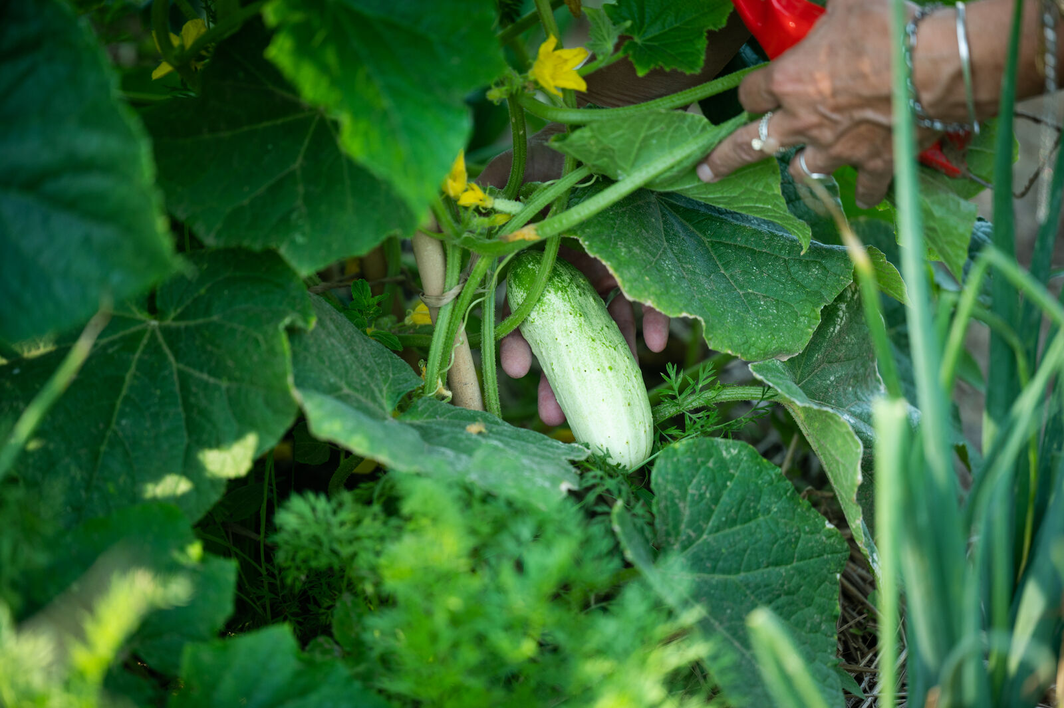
The pale green cucumber at <585, 360>: how long? I make the pale green cucumber at <585, 360> about 15.3 cm.
Can you estimate how wide the pale green cucumber at <585, 360> actually is? 5.5 cm, roughly.
What's the end-to-end length of the large green leaf at <425, 429>? Somewhere around 15.5 cm.
